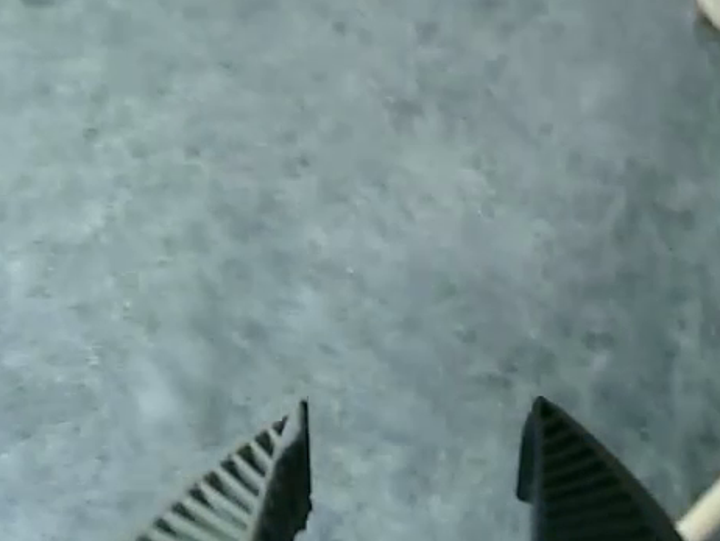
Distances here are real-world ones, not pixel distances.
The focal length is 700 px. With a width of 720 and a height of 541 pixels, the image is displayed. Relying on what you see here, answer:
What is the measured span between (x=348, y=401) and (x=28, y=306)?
10.7cm

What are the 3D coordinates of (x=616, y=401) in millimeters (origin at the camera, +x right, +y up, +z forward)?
(63, -32, 170)

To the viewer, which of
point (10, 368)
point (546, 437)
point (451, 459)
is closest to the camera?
point (546, 437)

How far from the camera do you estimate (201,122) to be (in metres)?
0.219

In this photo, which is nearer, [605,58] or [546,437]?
[546,437]

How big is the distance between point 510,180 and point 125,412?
127mm

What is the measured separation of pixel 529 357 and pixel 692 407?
0.131 feet

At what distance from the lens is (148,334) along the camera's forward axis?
0.207 m

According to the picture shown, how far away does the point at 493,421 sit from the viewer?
0.176 meters

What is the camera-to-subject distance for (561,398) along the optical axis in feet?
0.570

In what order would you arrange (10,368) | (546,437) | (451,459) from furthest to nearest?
(10,368), (451,459), (546,437)

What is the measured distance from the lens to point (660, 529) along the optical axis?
8.9 cm

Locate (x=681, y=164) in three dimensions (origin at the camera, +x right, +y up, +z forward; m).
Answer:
(0.082, 0.027, 0.179)

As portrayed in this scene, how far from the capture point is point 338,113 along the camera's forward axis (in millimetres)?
208

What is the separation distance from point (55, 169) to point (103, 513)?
10.9 cm

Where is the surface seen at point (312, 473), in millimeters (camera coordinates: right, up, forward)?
(-13, -54, 185)

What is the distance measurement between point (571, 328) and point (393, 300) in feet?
0.154

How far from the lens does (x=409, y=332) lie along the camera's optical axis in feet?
0.613

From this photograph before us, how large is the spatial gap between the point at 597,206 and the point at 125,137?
0.474 ft

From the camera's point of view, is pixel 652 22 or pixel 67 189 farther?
pixel 67 189

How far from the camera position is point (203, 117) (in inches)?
8.65

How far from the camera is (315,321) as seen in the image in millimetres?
194

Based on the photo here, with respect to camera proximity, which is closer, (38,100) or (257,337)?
(257,337)
